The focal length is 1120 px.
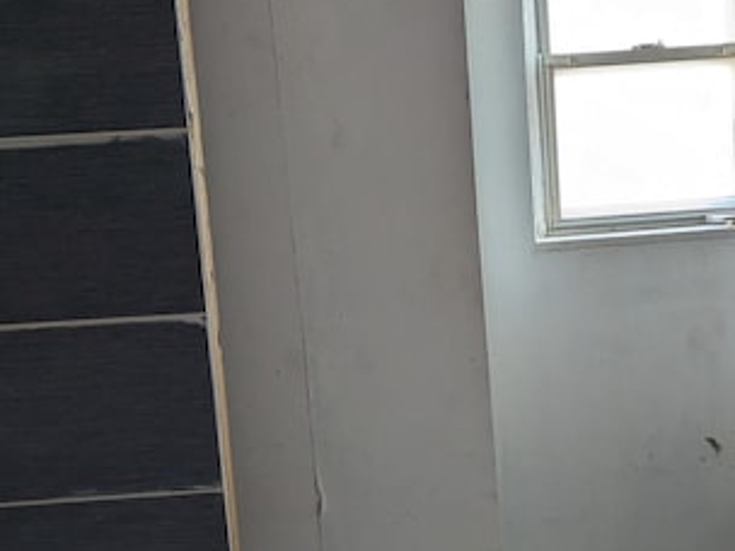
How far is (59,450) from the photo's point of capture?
1.93 meters

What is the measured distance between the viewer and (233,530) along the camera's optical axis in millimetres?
1956

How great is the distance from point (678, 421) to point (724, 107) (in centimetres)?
69

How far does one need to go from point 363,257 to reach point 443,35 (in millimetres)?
457

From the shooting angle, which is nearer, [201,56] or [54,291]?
[54,291]

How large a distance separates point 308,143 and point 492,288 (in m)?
0.50

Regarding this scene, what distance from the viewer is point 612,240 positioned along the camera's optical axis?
236cm

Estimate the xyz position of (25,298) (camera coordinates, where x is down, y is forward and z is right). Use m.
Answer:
(0.04, 1.92, -0.56)

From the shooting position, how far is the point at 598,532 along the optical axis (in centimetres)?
243

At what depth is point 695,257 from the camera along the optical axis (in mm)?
2366

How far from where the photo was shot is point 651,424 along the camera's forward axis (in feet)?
7.88

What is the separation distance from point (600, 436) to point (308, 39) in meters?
1.03

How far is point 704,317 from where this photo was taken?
2.38 m

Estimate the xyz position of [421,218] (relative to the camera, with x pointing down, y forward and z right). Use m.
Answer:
(-0.11, 2.24, 0.11)

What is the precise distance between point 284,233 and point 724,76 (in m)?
1.01

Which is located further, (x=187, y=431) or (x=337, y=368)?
(x=337, y=368)

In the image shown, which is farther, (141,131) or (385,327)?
(385,327)

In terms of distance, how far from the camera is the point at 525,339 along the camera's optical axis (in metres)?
2.40

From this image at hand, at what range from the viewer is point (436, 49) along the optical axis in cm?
222

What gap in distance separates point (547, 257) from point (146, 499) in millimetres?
984

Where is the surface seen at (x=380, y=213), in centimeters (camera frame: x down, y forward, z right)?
(-12, 225, 3)
